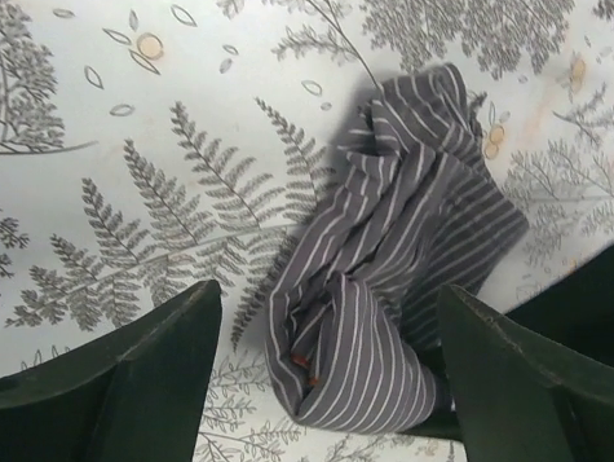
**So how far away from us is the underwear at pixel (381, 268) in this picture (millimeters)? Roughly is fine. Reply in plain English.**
The camera is 213 mm from the underwear at pixel (381, 268).

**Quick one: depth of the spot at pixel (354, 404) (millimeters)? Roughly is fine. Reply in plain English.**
About 194 mm.

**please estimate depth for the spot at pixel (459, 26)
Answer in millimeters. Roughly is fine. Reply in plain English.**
Around 209 mm.

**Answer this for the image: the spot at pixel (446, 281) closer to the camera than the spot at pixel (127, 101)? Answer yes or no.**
No.

